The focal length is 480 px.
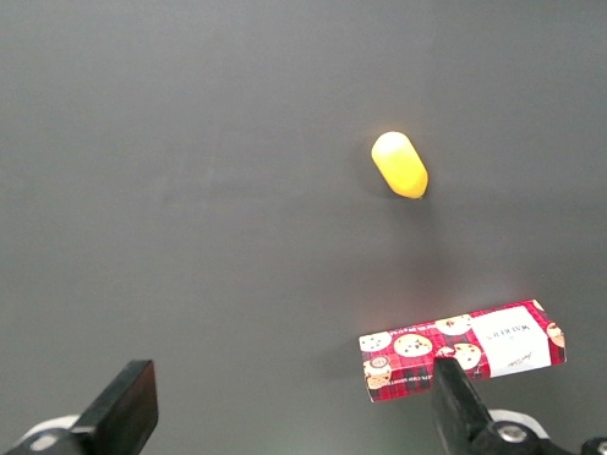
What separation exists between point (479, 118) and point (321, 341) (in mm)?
351

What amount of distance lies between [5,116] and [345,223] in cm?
43.2

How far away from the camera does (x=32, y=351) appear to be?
664mm

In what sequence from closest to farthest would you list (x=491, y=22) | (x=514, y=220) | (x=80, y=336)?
1. (x=491, y=22)
2. (x=514, y=220)
3. (x=80, y=336)

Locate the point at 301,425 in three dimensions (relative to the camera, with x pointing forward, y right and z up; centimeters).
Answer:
(67.9, -0.2, -27.8)

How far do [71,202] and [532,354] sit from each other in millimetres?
586

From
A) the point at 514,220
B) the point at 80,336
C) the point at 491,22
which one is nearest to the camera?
the point at 491,22

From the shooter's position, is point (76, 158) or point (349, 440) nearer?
point (76, 158)

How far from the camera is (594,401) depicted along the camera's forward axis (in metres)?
0.65

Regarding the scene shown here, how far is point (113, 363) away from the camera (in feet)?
2.27

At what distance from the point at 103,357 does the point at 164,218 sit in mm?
222

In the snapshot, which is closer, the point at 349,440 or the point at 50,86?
the point at 50,86

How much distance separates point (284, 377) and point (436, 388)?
55.0cm

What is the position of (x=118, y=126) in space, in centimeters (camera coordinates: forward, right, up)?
(57.8, -22.4, 12.2)

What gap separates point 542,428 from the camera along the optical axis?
699 millimetres

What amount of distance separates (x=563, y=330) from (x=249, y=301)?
17.09 inches

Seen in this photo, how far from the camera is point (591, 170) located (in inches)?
22.26

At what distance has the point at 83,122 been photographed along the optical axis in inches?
22.80

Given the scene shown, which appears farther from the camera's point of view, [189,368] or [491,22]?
[189,368]

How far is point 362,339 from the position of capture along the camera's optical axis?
0.63 meters

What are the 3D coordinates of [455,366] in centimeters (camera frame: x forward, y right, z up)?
(13.5, 4.3, -3.9)

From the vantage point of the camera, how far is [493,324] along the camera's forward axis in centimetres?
58.0

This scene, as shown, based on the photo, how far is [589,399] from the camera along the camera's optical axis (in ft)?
2.12
